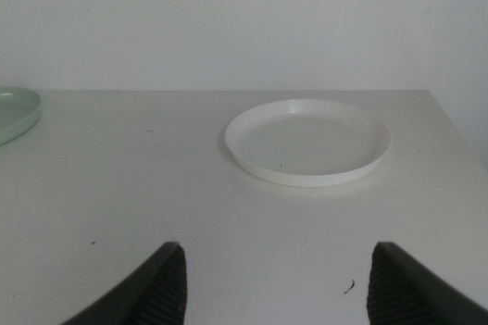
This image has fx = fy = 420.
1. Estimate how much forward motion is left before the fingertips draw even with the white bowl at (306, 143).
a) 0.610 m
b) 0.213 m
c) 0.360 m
c
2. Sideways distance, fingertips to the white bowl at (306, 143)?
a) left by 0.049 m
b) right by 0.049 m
b
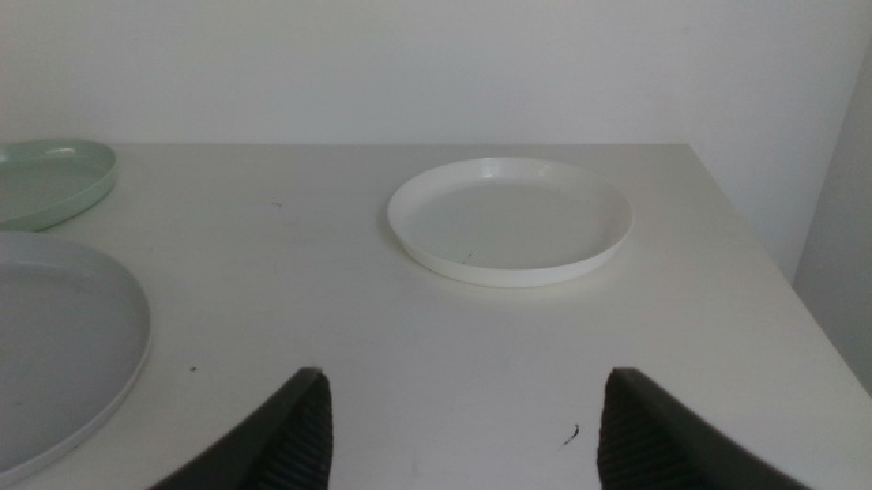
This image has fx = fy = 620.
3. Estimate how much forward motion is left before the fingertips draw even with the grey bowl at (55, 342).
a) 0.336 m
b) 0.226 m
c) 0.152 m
b
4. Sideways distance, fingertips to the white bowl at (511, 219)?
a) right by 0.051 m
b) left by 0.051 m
a
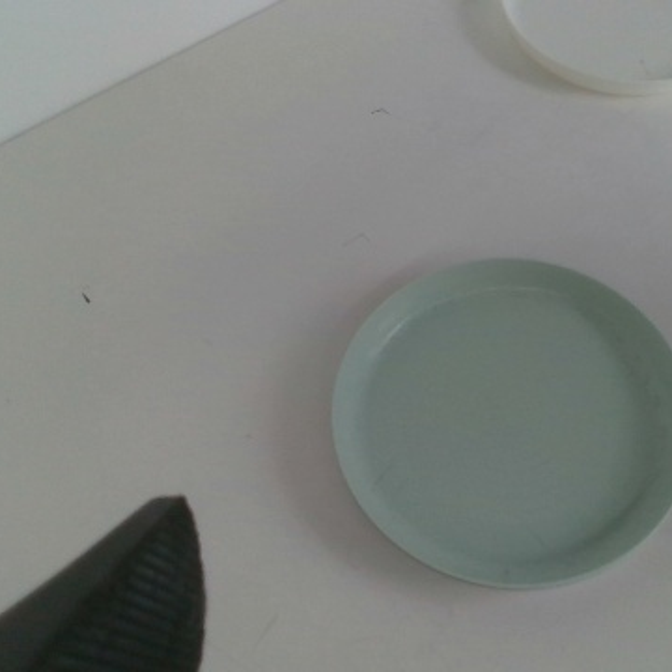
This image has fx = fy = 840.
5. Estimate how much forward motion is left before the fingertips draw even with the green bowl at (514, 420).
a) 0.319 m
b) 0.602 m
a
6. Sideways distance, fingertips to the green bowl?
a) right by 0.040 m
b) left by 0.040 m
a
